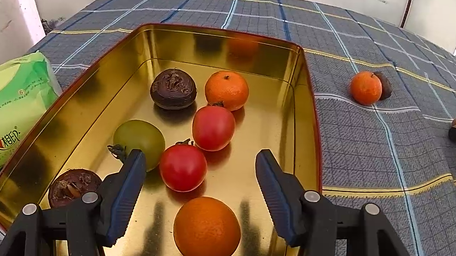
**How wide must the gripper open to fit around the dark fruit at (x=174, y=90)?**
41 millimetres.

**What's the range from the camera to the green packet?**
151 millimetres.

